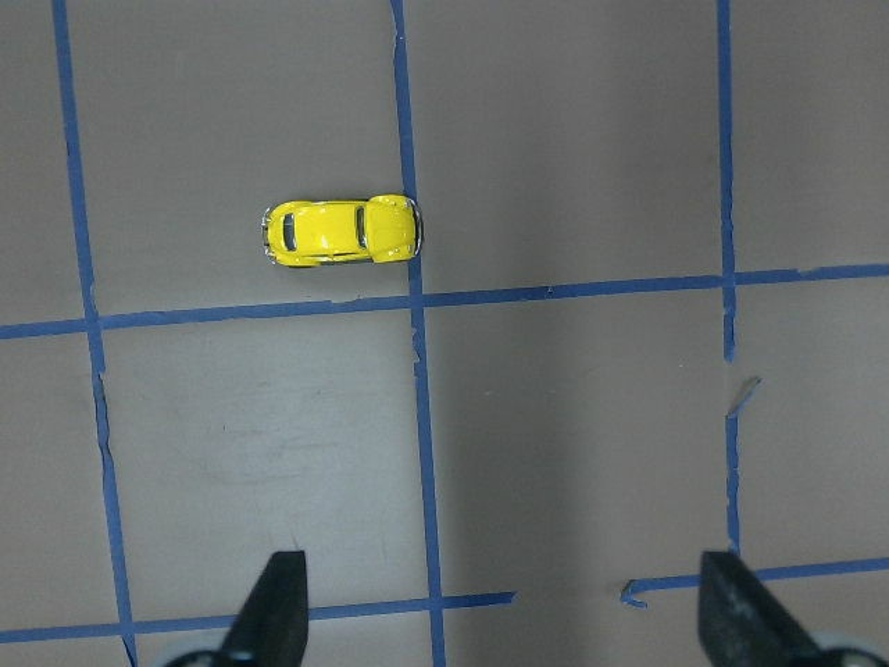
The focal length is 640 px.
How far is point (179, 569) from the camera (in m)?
0.494
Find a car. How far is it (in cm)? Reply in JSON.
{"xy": [343, 231], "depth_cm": 44.3}
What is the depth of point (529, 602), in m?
0.510
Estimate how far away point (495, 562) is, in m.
0.506
